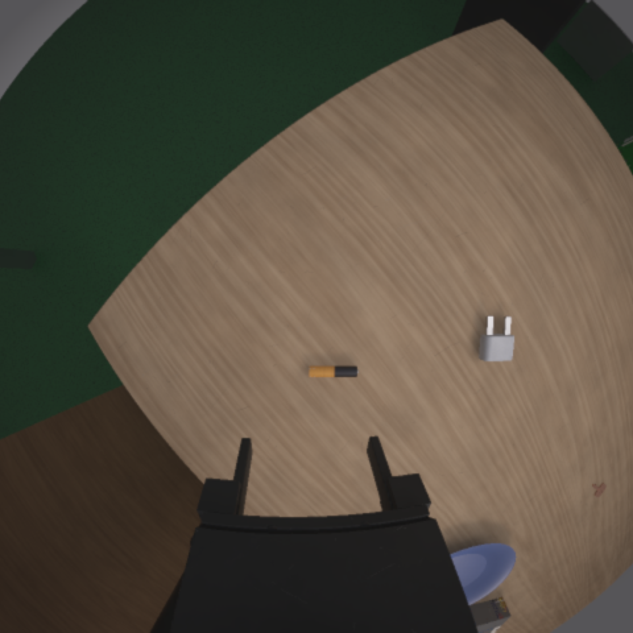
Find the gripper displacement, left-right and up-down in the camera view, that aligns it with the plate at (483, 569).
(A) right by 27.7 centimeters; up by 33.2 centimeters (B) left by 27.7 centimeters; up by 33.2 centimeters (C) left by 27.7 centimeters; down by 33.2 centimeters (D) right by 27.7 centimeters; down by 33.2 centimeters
(D)
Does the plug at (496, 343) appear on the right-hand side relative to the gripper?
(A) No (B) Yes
(B)
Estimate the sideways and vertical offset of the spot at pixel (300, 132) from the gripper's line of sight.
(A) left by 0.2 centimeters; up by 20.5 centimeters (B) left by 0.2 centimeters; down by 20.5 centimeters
(A)
